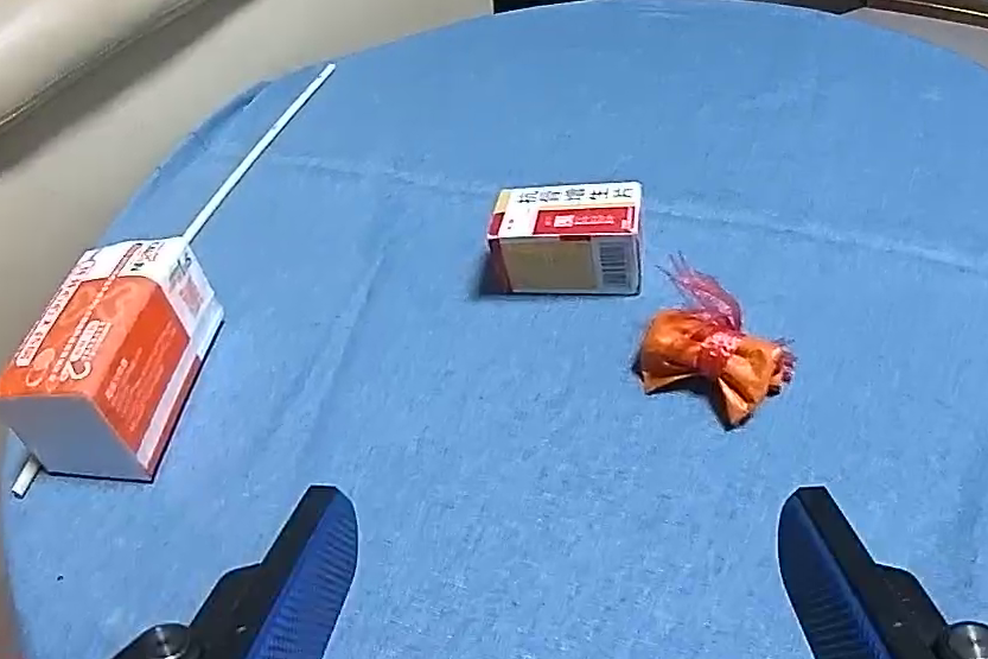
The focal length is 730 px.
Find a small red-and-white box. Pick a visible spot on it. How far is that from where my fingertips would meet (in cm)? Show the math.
Where the fingertips would meet: at (560, 500), depth ≈ 13.1 cm
Small red-and-white box: at (553, 236), depth ≈ 38.6 cm
Ahead = object depth - fingertip depth = 38.6 - 13.1 = 25.5 cm
Right of the fingertips ≈ -0.4 cm
Down from the fingertips ≈ -7.4 cm
Straight-line distance = √(ahead² + right² + down²) = √(25.5² + (-0.4)² + (-7.4)²) = 26.6 cm
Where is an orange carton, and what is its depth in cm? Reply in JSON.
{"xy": [91, 392], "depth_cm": 30.4}
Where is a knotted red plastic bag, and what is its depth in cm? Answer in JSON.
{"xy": [698, 337], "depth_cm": 34.4}
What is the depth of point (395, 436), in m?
0.355
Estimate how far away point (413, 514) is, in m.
0.319
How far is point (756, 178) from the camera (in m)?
0.487
